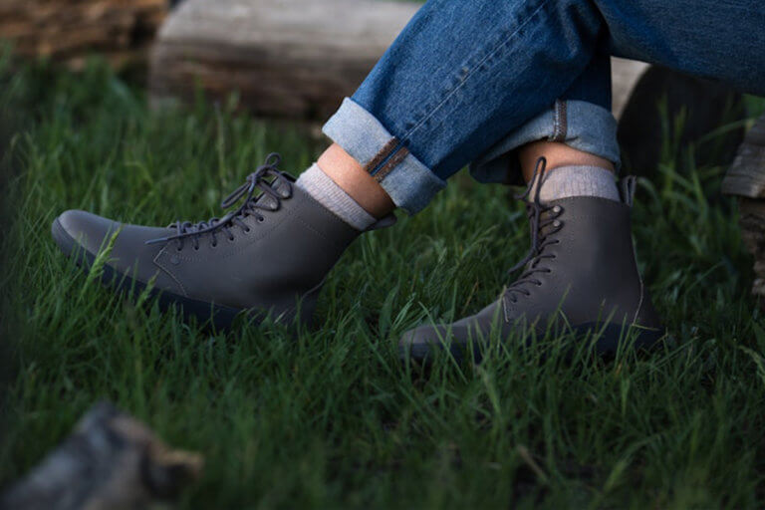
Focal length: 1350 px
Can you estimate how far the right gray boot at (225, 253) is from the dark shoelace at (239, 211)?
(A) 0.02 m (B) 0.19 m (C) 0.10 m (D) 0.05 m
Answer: D
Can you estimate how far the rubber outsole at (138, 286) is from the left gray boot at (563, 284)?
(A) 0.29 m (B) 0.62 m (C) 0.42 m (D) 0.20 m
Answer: C
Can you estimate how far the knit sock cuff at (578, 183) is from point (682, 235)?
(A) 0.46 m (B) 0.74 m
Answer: A
